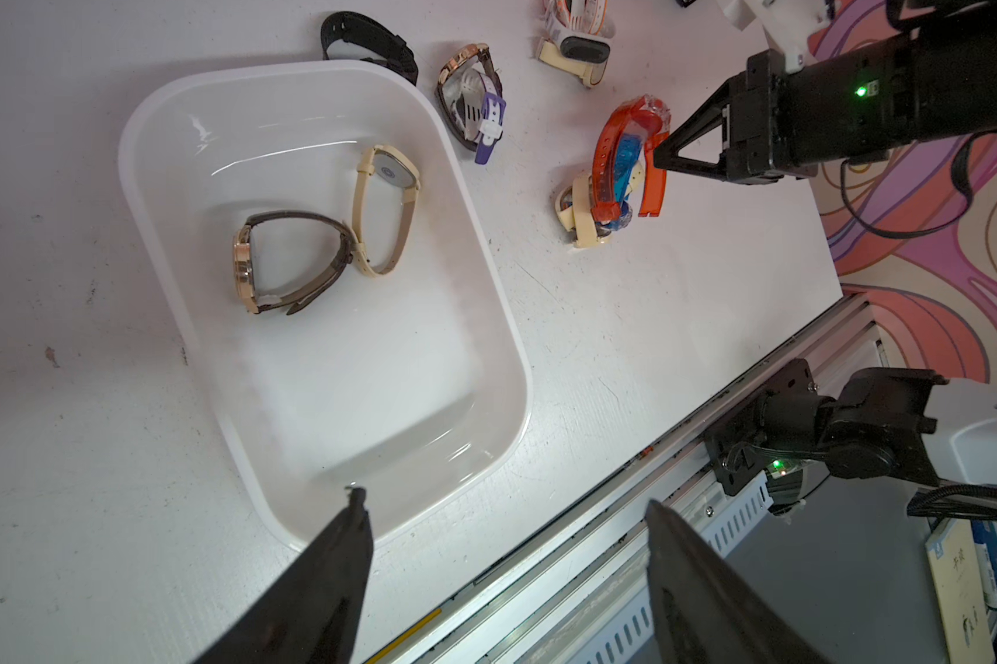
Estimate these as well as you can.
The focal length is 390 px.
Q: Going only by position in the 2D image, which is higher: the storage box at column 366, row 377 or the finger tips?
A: The storage box at column 366, row 377.
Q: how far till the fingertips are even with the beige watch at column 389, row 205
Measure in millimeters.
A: About 231 millimeters.
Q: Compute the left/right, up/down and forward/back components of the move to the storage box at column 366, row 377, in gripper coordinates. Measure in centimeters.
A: 9.5 centimeters left, then 7.4 centimeters down, then 16.0 centimeters forward.
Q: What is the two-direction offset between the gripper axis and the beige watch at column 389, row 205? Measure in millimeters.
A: 86 millimeters left, then 21 millimeters up.
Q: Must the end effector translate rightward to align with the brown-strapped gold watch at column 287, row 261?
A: No.
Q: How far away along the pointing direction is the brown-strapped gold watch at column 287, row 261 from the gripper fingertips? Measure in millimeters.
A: About 181 millimeters.
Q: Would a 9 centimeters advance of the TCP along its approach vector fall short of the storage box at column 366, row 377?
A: Yes.
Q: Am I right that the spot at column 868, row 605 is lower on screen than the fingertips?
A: Yes.
